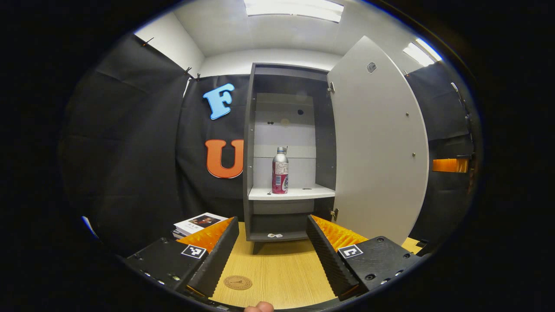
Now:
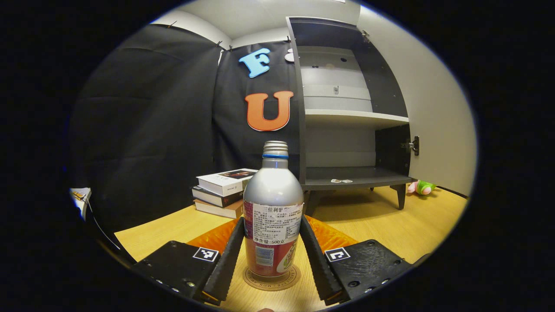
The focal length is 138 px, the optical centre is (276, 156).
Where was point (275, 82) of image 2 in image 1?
[234, 127]
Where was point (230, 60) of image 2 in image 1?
[195, 94]
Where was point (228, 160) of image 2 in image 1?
[192, 200]
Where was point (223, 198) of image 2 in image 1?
hidden
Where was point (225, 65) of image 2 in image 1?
[190, 99]
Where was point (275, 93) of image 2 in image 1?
[232, 141]
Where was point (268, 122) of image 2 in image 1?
[225, 170]
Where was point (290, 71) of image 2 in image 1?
[248, 118]
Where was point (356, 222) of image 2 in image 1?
[289, 259]
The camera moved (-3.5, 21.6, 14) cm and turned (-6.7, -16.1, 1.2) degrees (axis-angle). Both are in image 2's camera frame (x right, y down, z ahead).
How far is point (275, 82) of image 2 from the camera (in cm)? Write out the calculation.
Same point in image 1: (234, 127)
Lens distortion: too large to triangulate
Depth by eye: about 76.5 cm
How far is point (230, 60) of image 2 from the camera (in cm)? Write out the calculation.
Same point in image 1: (195, 94)
Lens distortion: too large to triangulate
Depth by eye: about 83.6 cm
